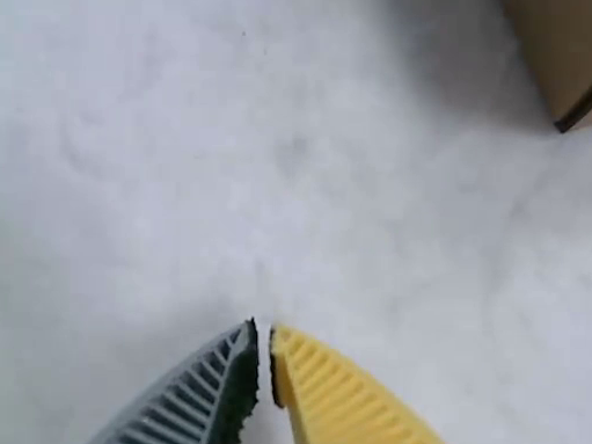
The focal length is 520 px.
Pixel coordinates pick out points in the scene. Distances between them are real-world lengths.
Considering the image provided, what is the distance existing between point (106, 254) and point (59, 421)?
5.6 centimetres

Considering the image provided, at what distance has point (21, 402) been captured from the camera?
0.558 ft

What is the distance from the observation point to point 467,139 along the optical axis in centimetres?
17.4

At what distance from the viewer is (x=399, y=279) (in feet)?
0.543

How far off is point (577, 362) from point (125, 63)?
182 mm

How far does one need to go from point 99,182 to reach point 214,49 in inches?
2.51

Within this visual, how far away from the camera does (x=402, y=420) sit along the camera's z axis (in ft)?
0.314

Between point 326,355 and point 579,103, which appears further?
point 579,103

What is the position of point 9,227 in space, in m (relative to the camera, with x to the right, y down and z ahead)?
(-0.101, 0.002, 0.185)

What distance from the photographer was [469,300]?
161mm

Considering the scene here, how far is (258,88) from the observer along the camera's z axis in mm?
187

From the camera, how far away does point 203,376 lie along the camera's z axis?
11.2 centimetres

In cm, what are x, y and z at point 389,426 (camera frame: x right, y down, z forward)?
(1.7, 3.7, 9.5)

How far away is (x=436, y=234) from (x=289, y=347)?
70 millimetres

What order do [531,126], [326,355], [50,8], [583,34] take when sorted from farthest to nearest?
[50,8] → [531,126] → [583,34] → [326,355]

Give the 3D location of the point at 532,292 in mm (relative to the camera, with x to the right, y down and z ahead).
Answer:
(72, 22, 160)

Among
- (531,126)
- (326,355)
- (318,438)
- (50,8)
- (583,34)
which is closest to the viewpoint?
(318,438)

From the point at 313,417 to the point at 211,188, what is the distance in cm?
10.0

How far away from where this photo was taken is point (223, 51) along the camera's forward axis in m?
0.192

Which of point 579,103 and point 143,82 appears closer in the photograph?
point 579,103

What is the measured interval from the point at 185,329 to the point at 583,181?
13.5 cm

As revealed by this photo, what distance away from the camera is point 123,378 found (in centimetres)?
16.8

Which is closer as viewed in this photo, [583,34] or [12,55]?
[583,34]
